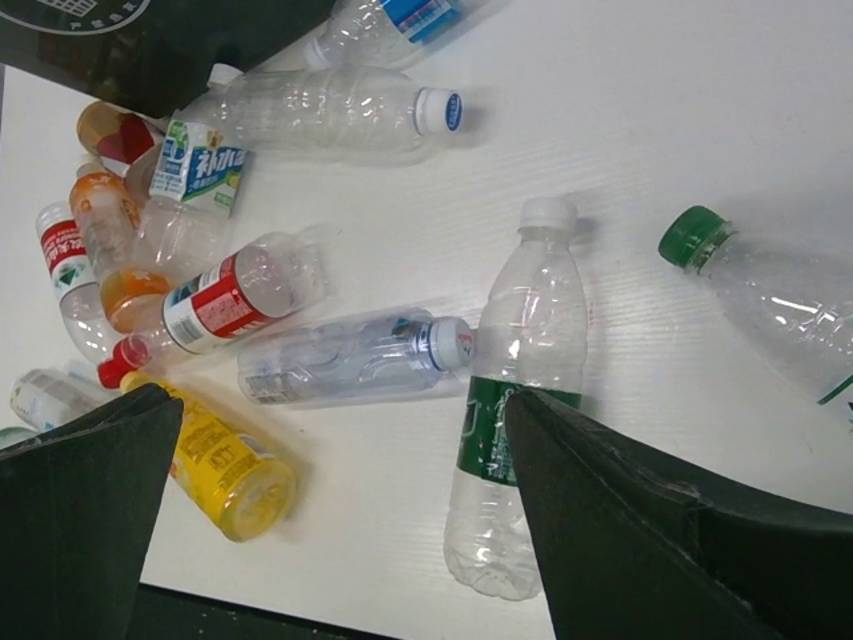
* **left or right from the gripper to the green label at column 485, row 450:** right
* **the green label at column 485, row 450 forward distance from tips along the approach axis:** 6 centimetres
